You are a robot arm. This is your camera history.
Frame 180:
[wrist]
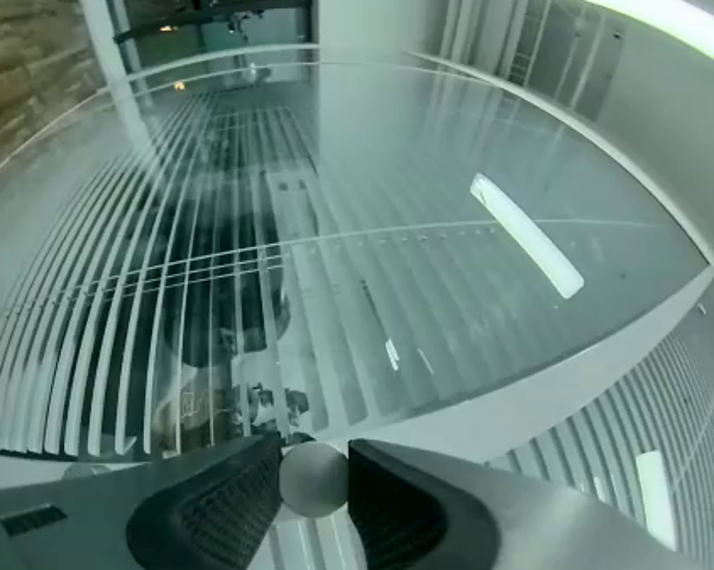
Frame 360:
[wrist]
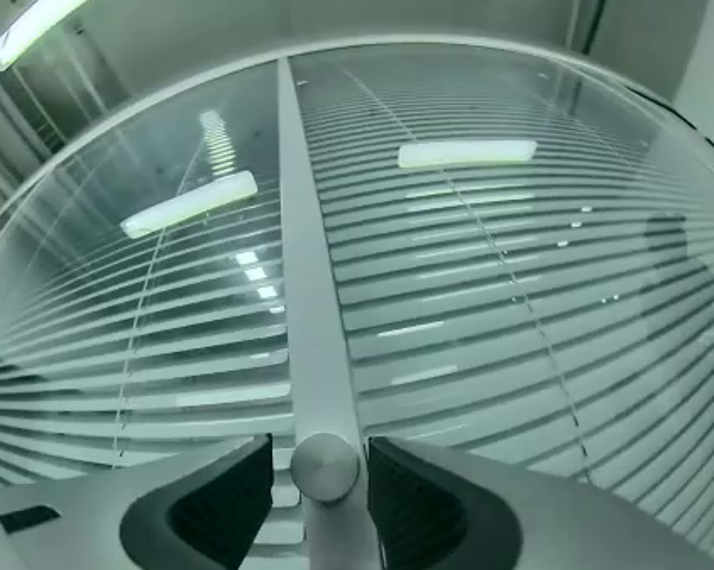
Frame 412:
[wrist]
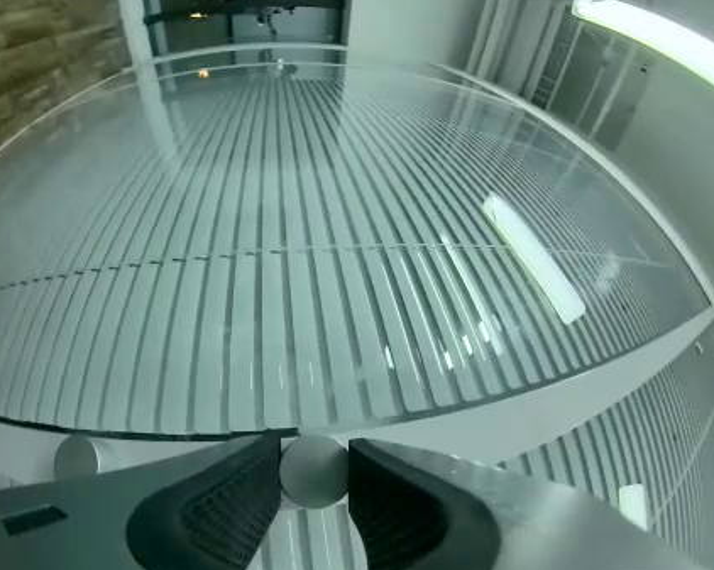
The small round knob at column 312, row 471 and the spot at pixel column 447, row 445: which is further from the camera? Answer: the spot at pixel column 447, row 445
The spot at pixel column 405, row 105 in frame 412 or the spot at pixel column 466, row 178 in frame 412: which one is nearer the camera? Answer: the spot at pixel column 466, row 178 in frame 412
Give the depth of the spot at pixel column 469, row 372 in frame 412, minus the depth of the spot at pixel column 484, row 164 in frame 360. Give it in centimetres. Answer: -10.0 centimetres
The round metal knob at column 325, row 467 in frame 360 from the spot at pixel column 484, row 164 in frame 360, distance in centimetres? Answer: 32.8 centimetres
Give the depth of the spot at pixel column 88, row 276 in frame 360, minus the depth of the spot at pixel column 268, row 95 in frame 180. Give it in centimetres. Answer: -29.6 centimetres
